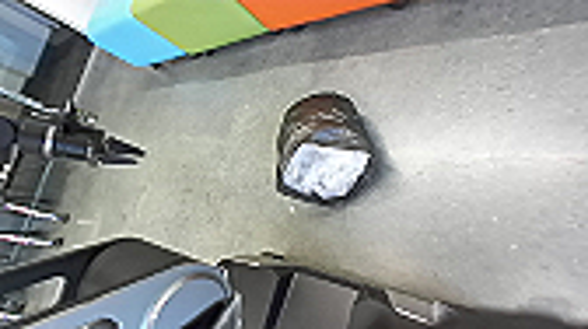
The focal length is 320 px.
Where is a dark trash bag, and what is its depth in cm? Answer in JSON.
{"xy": [327, 145], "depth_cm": 82.9}
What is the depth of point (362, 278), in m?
0.88
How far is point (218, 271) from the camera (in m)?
0.34
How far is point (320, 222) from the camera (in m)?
1.01
